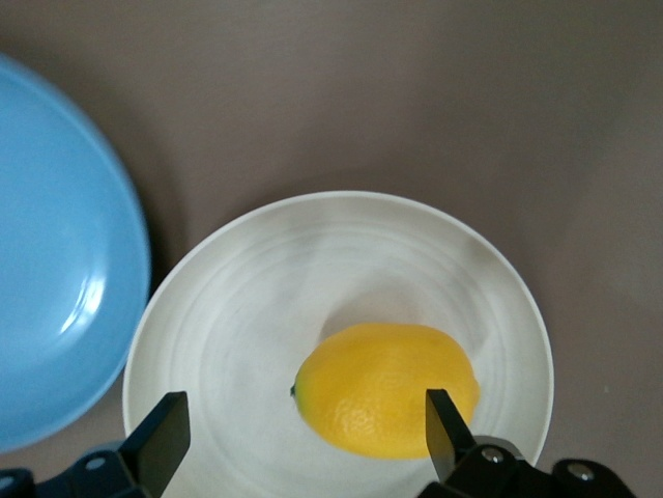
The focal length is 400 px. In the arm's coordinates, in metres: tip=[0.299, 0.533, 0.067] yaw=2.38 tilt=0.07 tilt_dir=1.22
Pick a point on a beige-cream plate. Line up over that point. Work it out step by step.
Beige-cream plate: at (260, 301)
Going straight down, the gripper lands at: (308, 377)
Offset right in the picture ≈ -0.026 m
Offset up in the picture ≈ 0.023 m
Picture right, in the arm's axes = (cos(yaw), sin(yaw)) = (cos(2.38), sin(2.38)) = (-0.724, 0.690)
Picture up, in the arm's axes = (-sin(yaw), cos(yaw)) = (-0.690, -0.724)
Move = offset right × picture right + offset up × picture up = -0.026 × (-0.724, 0.690) + 0.023 × (-0.690, -0.724) = (0.003, -0.035) m
Target = tip + move = (0.299, 0.533) + (0.003, -0.035) = (0.302, 0.498) m
Length of the move = √(0.003² + (-0.035)²) = 0.035 m
Lined up already (within 0.02 m)? 0.035 ≥ 0.02, so no
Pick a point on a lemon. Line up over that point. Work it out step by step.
Lemon: at (385, 389)
Going straight down, the gripper lands at: (308, 377)
Offset right in the picture ≈ 0.033 m
Offset up in the picture ≈ 0.001 m
Picture right, in the arm's axes = (cos(yaw), sin(yaw)) = (cos(2.38), sin(2.38)) = (-0.724, 0.690)
Picture up, in the arm's axes = (-sin(yaw), cos(yaw)) = (-0.690, -0.724)
Move = offset right × picture right + offset up × picture up = 0.033 × (-0.724, 0.690) + 0.001 × (-0.690, -0.724) = (-0.025, 0.022) m
Target = tip + move = (0.299, 0.533) + (-0.025, 0.022) = (0.274, 0.555) m
Length of the move = √((-0.025)² + 0.022²) = 0.033 m
Lined up already (within 0.02 m)? 0.033 ≥ 0.02, so no
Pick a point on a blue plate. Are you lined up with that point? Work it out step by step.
Blue plate: at (52, 292)
Going straight down, the gripper lands at: (308, 377)
Offset right in the picture ≈ -0.137 m
Offset up in the picture ≈ 0.030 m
Picture right, in the arm's axes = (cos(yaw), sin(yaw)) = (cos(2.38), sin(2.38)) = (-0.724, 0.690)
Picture up, in the arm's axes = (-sin(yaw), cos(yaw)) = (-0.690, -0.724)
Move = offset right × picture right + offset up × picture up = -0.137 × (-0.724, 0.690) + 0.030 × (-0.690, -0.724) = (0.078, -0.116) m
Target = tip + move = (0.299, 0.533) + (0.078, -0.116) = (0.377, 0.417) m
Length of the move = √(0.078² + (-0.116)²) = 0.140 m
Lined up (within 0.02 m)? 0.140 ≥ 0.02, so no
